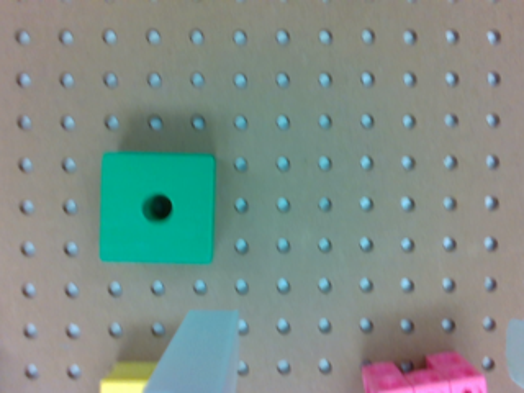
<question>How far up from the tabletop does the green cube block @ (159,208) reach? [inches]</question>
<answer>Roughly 1.2 in</answer>
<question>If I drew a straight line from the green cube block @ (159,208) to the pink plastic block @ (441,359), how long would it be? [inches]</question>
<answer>Roughly 7.5 in</answer>
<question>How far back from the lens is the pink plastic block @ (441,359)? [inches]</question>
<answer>Roughly 11.9 in</answer>
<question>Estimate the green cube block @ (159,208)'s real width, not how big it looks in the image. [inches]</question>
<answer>Roughly 2.4 in</answer>
